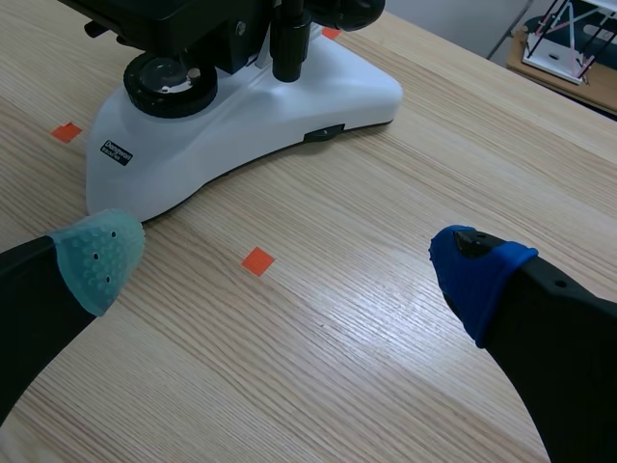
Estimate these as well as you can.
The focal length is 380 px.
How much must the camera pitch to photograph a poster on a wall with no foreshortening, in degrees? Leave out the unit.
61
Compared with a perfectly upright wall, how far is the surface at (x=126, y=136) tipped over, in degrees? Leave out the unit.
67
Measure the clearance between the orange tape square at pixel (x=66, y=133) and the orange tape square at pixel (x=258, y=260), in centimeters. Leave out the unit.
19.5
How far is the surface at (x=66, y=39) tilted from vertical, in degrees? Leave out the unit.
90
